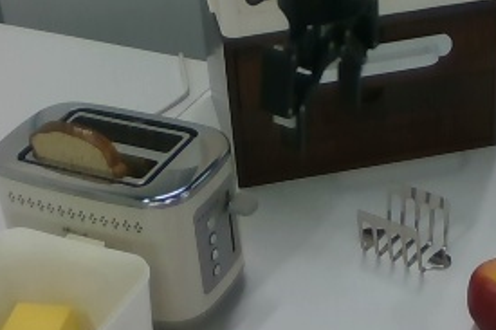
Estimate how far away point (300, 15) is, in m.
0.874
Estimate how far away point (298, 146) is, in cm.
93.1
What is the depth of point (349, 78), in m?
0.983
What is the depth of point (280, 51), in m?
0.865
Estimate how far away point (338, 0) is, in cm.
86.2
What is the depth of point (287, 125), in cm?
91.6
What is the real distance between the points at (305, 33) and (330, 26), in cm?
3.3
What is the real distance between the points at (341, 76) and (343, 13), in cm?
12.5
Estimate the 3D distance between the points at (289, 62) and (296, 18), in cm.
3.9
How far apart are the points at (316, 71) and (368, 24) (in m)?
0.093
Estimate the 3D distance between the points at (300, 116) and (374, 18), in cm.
11.9
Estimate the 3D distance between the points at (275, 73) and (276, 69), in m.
0.008
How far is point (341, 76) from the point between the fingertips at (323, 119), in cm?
4.8
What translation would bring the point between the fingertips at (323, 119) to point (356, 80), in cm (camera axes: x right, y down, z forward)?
3.0, -3.6, 1.2
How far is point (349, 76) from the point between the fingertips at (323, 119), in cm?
4.8
